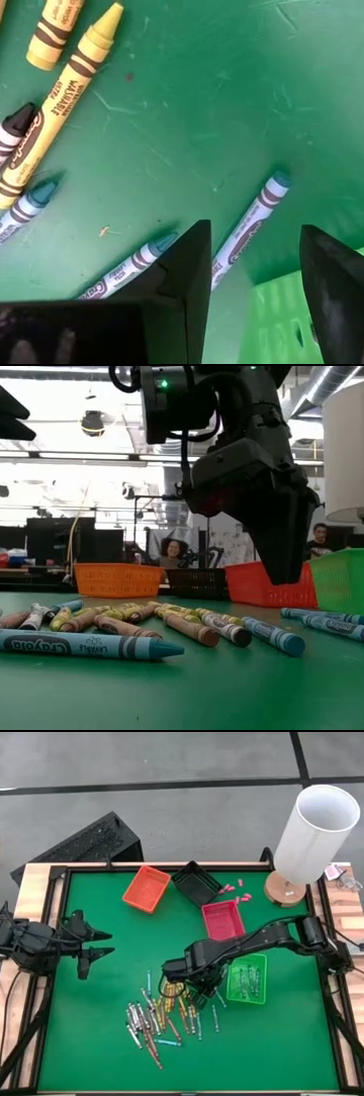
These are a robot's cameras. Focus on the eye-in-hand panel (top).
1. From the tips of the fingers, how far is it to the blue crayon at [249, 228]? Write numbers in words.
Three centimetres
